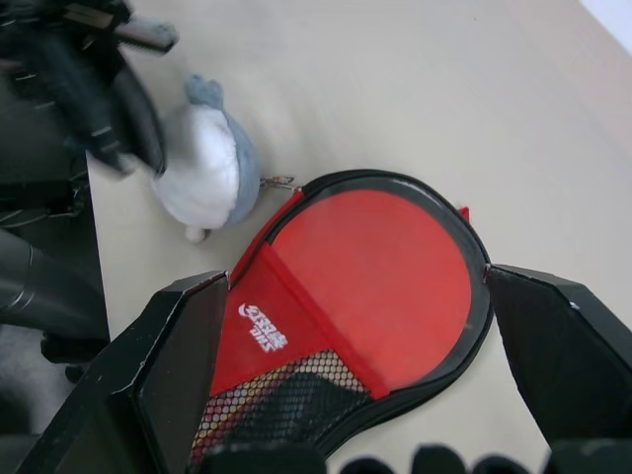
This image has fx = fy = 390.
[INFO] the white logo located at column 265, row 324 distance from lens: 250 millimeters
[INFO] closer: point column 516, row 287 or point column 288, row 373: point column 516, row 287
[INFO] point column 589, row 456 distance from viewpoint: 44 millimeters
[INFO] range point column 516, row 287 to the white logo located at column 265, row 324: 186 millimeters
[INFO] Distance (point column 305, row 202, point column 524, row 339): 231 millimeters
